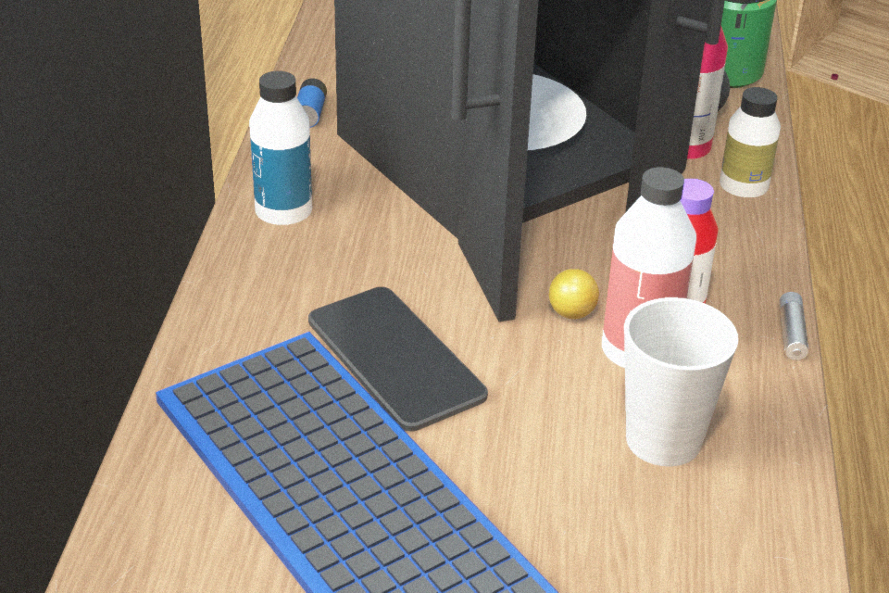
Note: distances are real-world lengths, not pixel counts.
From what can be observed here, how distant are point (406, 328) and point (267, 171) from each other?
198 millimetres

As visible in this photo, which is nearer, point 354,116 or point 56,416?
point 354,116

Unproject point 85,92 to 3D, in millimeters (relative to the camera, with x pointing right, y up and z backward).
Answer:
(-356, 203, -1458)

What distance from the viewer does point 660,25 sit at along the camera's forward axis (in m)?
1.154

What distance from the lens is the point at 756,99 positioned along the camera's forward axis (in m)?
1.275

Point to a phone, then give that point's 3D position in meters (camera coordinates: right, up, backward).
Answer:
(397, 359), at (-0.036, -0.047, -1.117)

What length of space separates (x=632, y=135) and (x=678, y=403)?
43.2cm

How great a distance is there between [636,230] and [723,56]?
32.0 cm

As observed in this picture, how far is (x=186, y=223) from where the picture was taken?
1892mm

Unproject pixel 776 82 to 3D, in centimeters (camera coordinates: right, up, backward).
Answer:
(33.5, 21.6, -148.5)

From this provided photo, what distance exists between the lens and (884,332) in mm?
2200

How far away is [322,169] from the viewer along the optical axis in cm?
133.7

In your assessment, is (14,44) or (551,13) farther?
(551,13)

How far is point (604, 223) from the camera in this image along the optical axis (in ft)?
4.202

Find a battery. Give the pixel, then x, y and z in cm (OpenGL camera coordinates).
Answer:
(312,98), at (-12.4, 18.6, -138.7)

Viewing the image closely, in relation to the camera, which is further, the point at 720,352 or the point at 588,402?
the point at 588,402

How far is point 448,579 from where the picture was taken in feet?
3.066

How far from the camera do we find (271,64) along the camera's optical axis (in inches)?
109.92

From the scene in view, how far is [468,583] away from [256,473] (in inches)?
6.73
